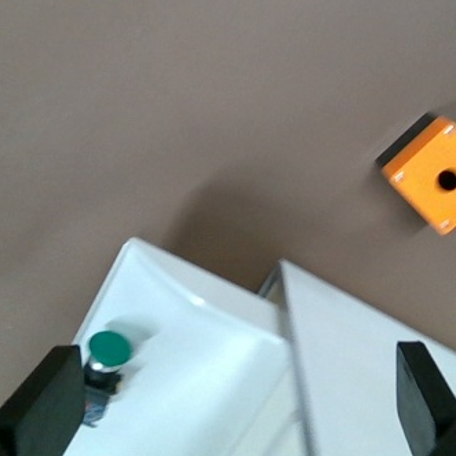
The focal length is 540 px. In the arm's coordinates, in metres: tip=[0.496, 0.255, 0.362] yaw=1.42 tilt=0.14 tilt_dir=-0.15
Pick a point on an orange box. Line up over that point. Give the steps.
Orange box: pixel (434, 167)
Where the gripper would land: (259, 126)
Error right in the picture: about 0.154 m
Error up in the picture: about -0.026 m
Picture right, in the arm's axes = (cos(yaw), sin(yaw)) = (cos(1.42), sin(1.42)) = (0.150, 0.989)
Picture up, in the arm's axes = (-sin(yaw), cos(yaw)) = (-0.989, 0.150)
Move = error right * picture right + error up * picture up = 0.154 * (0.150, 0.989) + (-0.026) * (-0.989, 0.150) = (0.049, 0.148) m
New position = tip + move = (0.496, 0.255) + (0.049, 0.148) = (0.545, 0.403) m
Length of the move = sqrt(0.049^2 + 0.148^2) = 0.156 m
Lined up before moving (within 0.02 m)? 0.156 >= 0.02, so no
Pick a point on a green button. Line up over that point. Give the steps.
Green button: pixel (110, 349)
Where the gripper would land: (259, 126)
Error right in the picture: about -0.127 m
Error up in the picture: about -0.169 m
Picture right, in the arm's axes = (cos(yaw), sin(yaw)) = (cos(1.42), sin(1.42)) = (0.150, 0.989)
Picture up, in the arm's axes = (-sin(yaw), cos(yaw)) = (-0.989, 0.150)
Move = error right * picture right + error up * picture up = -0.127 * (0.150, 0.989) + (-0.169) * (-0.989, 0.150) = (0.148, -0.151) m
New position = tip + move = (0.496, 0.255) + (0.148, -0.151) = (0.644, 0.104) m
Length of the move = sqrt(0.148^2 + (-0.151)^2) = 0.211 m
Lined up before moving (within 0.02 m)? 0.211 >= 0.02, so no
